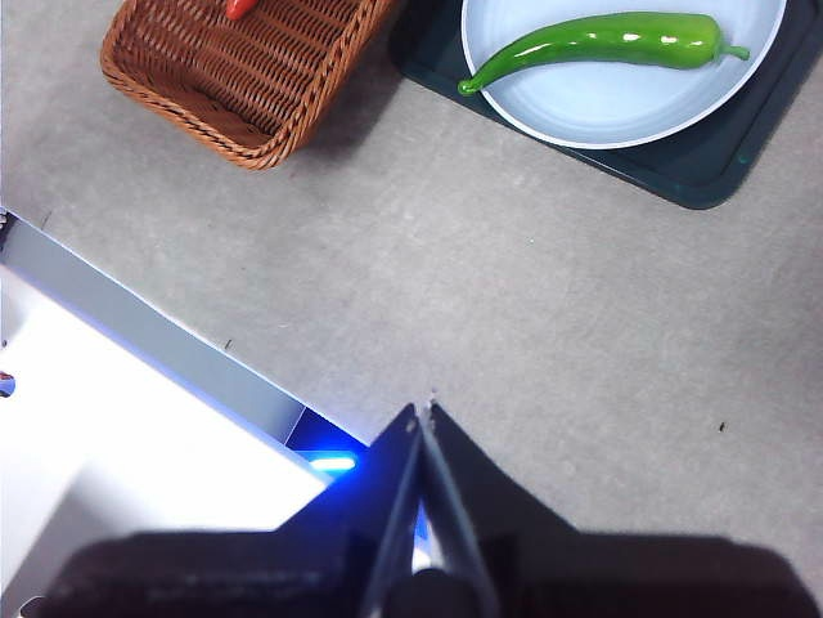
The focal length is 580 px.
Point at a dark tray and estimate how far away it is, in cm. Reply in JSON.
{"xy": [698, 166], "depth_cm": 37.1}
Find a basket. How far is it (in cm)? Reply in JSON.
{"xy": [250, 84], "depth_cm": 47.7}
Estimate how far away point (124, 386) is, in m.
0.500
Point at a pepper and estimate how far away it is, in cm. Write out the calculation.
Location: (641, 37)
Edges: (486, 61), (722, 32)
Size in pixels = sqrt((722 - 486)^2 + (61 - 32)^2) = 238 px
True size ≈ 14.3 cm
Distance from the camera = focal length * true size / size in pixels = 580 * 14.3 / 238 = 34.8 cm
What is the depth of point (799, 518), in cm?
33.3
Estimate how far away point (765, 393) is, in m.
0.347
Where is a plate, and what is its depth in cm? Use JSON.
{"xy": [598, 106], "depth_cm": 39.5}
